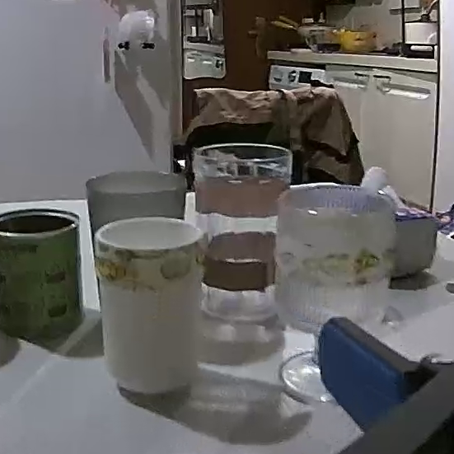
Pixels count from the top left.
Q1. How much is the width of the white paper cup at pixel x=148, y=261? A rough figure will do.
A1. 6 cm wide.

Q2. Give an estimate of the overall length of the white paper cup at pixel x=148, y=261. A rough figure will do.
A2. Probably 11 cm.

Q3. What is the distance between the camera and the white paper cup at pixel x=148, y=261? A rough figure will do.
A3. 34 cm from the camera.

